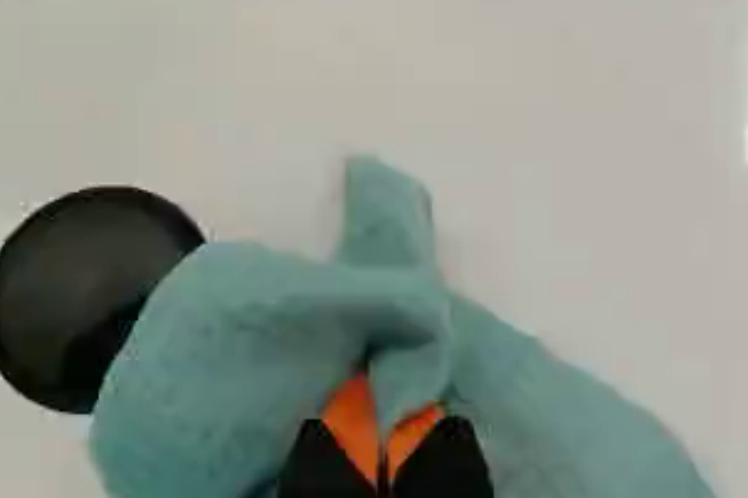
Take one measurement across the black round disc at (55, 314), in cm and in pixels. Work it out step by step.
Real span ~ 8.6 cm
Edges: (10, 383), (138, 190)
Span in pixels = sqrt((138 - 10)**2 + (383 - 190)**2) = 232 px
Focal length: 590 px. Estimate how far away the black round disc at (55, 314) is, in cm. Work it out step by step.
Depth = focal length * real span / span in pixels = 590 * 8.6 / 232 = 21.9 cm
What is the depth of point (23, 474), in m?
0.210
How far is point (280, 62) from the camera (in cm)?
24.6
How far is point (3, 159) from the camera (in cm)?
23.7
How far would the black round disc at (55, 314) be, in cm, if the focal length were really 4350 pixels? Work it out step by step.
Depth = focal length * real span / span in pixels = 4350 * 8.6 / 232 = 161.2 cm
